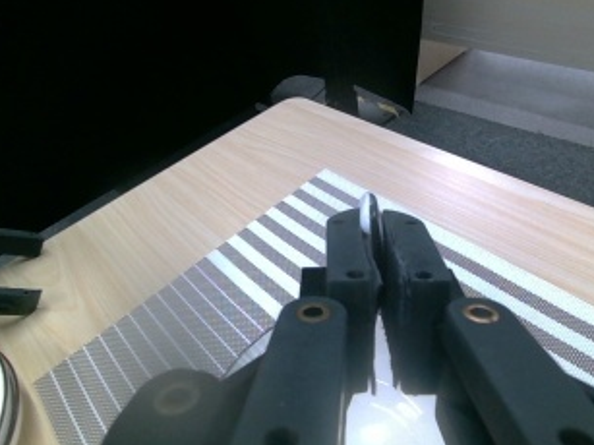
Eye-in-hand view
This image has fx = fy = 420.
What depth would a depth sensor at the camera report for the spot at (517, 287)? No need to be exact. Reply in plain English. The spot at (517, 287) appears at a camera distance of 1 ft.
Which is the far one, the spot at (124, 167) or the spot at (225, 229)? Reply in plain English. Comparing the spot at (225, 229) and the spot at (124, 167), the more distant object is the spot at (124, 167).
The spot at (519, 206) — depth? No need to be exact. Reply in plain English. From where the picture was taken, the spot at (519, 206) is about 1 ft away.
distance the spot at (519, 206) and the spot at (515, 126)
No need to be exact. Reply in plain English. As the crow flies, the spot at (519, 206) to the spot at (515, 126) is 4 ft.
